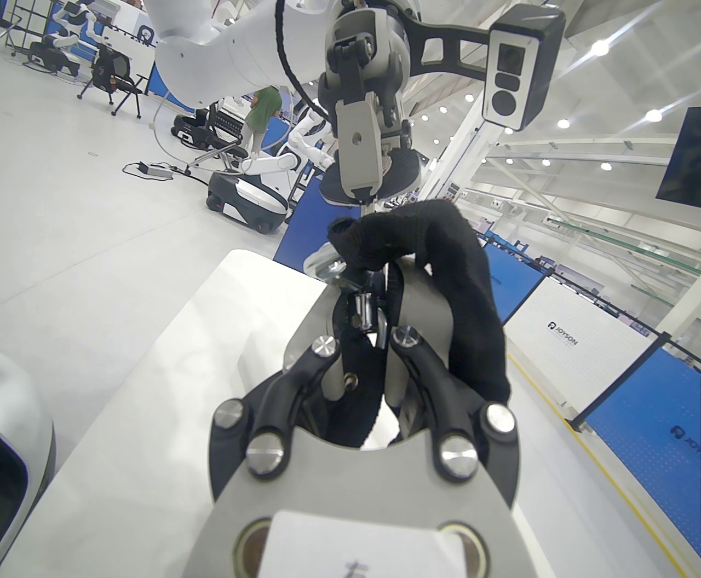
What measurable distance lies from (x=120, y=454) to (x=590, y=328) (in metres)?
3.774

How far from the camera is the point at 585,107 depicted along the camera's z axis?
4363mm

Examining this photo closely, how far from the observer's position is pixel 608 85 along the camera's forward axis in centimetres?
377.2

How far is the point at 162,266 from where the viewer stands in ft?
4.910

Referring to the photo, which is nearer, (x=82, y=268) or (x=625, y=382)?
(x=82, y=268)

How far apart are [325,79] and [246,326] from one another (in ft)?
1.306

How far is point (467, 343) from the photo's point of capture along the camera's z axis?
8.9cm

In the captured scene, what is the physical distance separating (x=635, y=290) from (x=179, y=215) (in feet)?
21.262

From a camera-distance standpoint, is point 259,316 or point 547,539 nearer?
point 259,316

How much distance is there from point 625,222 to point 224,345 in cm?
673.7

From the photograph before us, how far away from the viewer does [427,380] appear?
0.248 feet

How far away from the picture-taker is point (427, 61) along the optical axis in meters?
0.200

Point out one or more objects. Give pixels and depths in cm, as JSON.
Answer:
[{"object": "lock", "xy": [363, 308], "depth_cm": 10.8}]

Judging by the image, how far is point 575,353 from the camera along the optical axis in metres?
2.786

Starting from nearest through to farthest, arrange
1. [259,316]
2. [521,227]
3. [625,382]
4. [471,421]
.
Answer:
[471,421] → [259,316] → [625,382] → [521,227]

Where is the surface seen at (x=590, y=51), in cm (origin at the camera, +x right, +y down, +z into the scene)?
(346.1, -343.2, 354.7)

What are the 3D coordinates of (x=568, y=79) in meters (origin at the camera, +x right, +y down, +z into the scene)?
(3.572, -3.428, 4.173)

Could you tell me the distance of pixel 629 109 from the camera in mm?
3768
